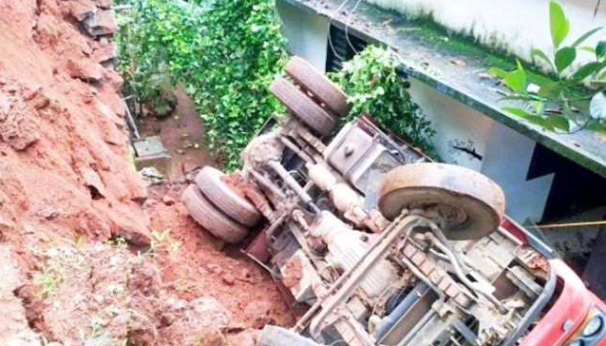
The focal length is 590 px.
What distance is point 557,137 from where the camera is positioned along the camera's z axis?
4.44 meters

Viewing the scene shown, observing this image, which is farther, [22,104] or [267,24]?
[267,24]

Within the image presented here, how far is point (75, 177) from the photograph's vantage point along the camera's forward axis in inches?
128

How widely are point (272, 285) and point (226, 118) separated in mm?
2865

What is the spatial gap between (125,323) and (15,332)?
37cm

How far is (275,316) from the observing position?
194 inches

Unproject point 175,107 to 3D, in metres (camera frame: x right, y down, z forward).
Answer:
(-2.07, -1.05, 9.45)

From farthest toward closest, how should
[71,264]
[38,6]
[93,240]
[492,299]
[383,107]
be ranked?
[383,107], [38,6], [492,299], [93,240], [71,264]

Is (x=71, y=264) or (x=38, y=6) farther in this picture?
(x=38, y=6)

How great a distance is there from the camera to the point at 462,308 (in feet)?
11.0

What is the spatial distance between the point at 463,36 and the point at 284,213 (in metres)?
2.99

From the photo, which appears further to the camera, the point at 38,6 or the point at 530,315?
the point at 38,6

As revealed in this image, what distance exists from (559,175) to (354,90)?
2.50 m

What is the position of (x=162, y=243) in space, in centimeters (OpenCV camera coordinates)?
(-81, 41, 340)

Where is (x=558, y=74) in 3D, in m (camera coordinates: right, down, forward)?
(0.79, -0.30, 1.83)

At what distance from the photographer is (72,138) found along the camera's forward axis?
352 cm

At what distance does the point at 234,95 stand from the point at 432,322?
4.73 metres

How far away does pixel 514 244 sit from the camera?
401cm

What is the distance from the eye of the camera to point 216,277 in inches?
203

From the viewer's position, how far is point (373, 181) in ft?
16.0

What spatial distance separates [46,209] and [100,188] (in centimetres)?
68

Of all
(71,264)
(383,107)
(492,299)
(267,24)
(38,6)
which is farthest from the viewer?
(267,24)

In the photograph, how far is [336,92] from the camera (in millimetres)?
5722
